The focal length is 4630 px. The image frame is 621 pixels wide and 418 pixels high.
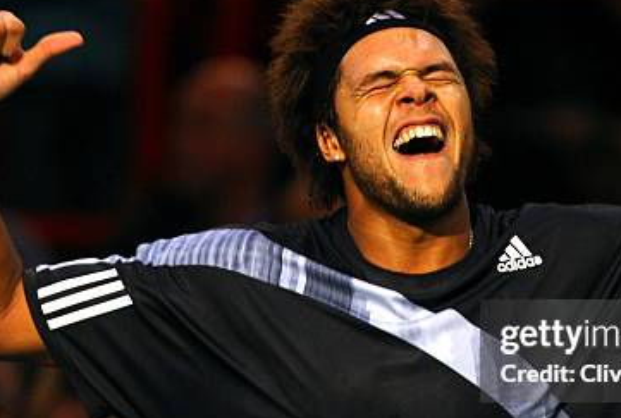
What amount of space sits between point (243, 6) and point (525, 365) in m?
7.45

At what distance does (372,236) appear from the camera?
361 inches

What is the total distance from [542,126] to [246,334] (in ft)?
24.0

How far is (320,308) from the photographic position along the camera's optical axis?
8.83m

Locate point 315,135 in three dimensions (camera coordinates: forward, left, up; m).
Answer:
(9.77, -0.01, 0.16)

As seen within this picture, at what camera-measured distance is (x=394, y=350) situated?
871cm

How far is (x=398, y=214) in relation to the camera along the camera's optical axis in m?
9.04

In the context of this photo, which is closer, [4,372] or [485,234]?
[485,234]

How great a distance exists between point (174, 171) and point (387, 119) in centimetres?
648

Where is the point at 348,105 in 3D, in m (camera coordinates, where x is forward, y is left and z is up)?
(9.29, -0.08, 0.21)

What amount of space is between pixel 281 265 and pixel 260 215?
228 inches

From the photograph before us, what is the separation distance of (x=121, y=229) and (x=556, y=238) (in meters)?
5.78

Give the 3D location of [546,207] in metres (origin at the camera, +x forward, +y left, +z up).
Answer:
(9.27, -0.47, 0.00)

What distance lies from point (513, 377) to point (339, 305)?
38cm

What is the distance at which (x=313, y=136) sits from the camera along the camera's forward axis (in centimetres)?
981

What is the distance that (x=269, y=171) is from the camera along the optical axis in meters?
15.3

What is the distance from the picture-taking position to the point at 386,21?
943 cm

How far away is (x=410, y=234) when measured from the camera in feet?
29.9

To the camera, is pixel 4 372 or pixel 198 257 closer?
pixel 198 257

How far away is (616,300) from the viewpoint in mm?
8889

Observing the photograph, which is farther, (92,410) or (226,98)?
(226,98)
